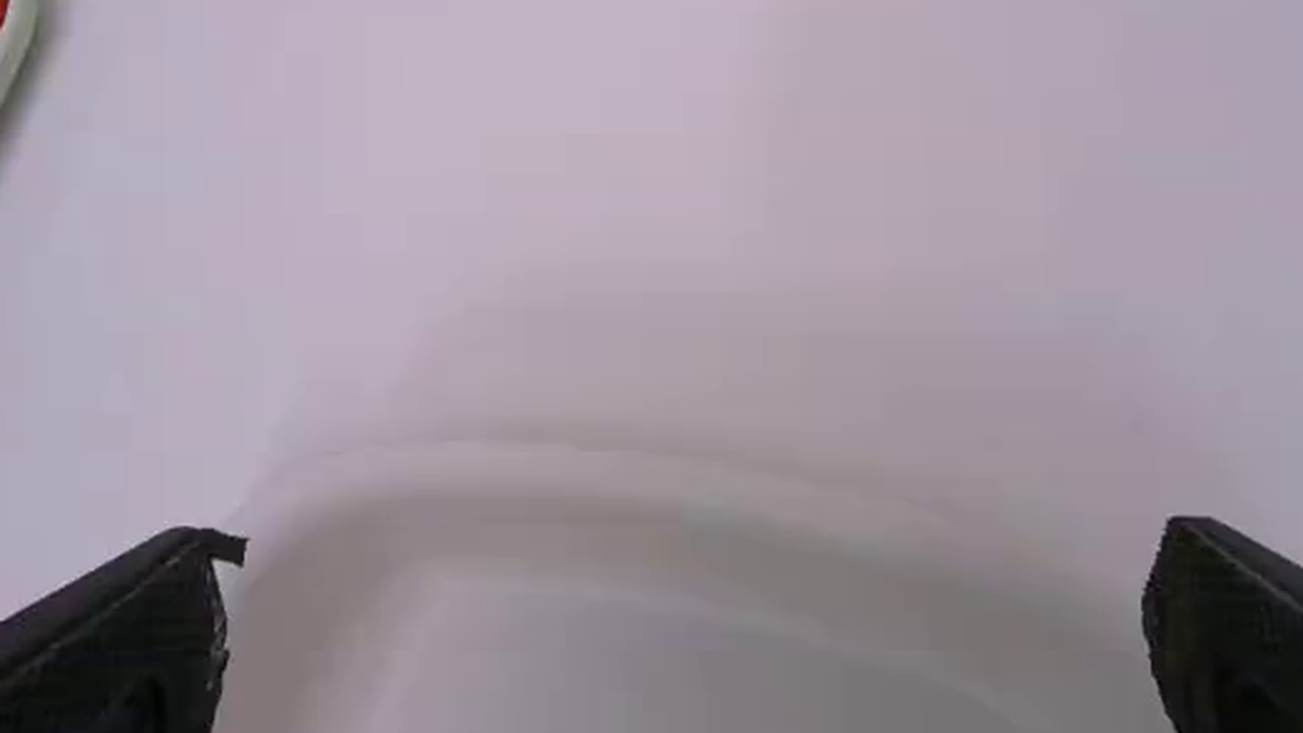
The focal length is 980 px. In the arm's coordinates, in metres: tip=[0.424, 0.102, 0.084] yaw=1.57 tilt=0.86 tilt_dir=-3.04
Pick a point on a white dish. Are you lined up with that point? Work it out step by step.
White dish: pixel (634, 489)
Going straight down, the gripper lands at: (765, 613)
Error right in the picture ≈ -0.021 m
Error up in the picture ≈ 0.020 m
Picture right, in the arm's axes = (cos(yaw), sin(yaw)) = (cos(1.57), sin(1.57)) = (0.001, 1.000)
Picture up, in the arm's axes = (-sin(yaw), cos(yaw)) = (-1.000, 0.001)
Move = error right × picture right + error up × picture up = -0.021 × (0.001, 1.000) + 0.020 × (-1.000, 0.001) = (-0.020, -0.021) m
Target = tip + move = (0.424, 0.102) + (-0.020, -0.021) = (0.404, 0.081) m
Distance to move = √((-0.020)² + (-0.021)²) = 0.029 m
Lined up (within 0.02 m)? 0.029 ≥ 0.02, so no
